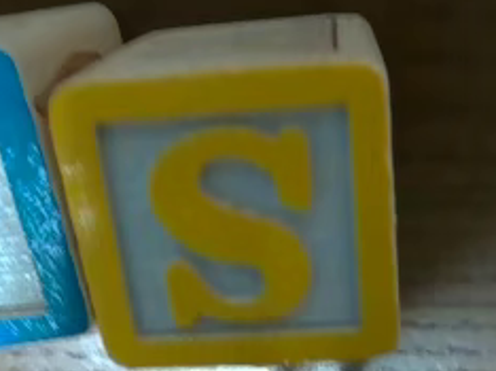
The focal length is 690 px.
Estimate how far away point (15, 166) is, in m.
0.062
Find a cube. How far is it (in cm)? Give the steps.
Position in the image: (221, 126)
Opposite edges: (68, 201), (392, 185)
Span in the image = sqrt((392 - 68)^2 + (201 - 185)^2) = 324 px
Actual span: about 3.0 cm
Distance = focal length * actual span / span in the image = 690 * 3.0 / 324 = 6.4 cm
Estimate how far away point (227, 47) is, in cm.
6.9
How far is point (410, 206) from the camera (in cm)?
9.4
